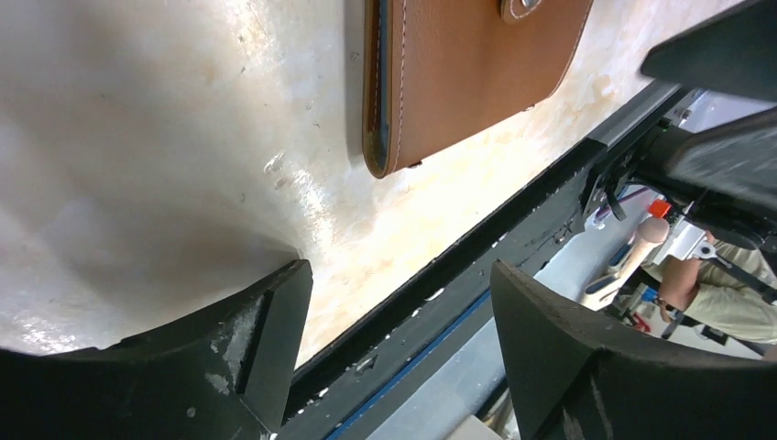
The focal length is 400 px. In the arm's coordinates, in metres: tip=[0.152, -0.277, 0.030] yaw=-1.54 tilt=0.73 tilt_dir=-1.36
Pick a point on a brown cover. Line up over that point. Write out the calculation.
Brown cover: pixel (481, 52)
Where the gripper would land: (354, 235)
Gap right in the image ≈ 0.045 m
Gap up in the image ≈ 0.069 m
Image right, in the arm's axes = (cos(yaw), sin(yaw)) = (cos(-1.54), sin(-1.54)) = (0.031, -1.000)
Image up, in the arm's axes = (-sin(yaw), cos(yaw)) = (1.000, 0.031)
Move = gap right × image right + gap up × image up = 0.045 × (0.031, -1.000) + 0.069 × (1.000, 0.031) = (0.070, -0.043) m
Target = tip + move = (0.152, -0.277) + (0.070, -0.043) = (0.222, -0.320) m
Distance to move = √(0.070² + (-0.043)²) = 0.082 m
Lined up already (within 0.02 m)? 0.082 ≥ 0.02, so no
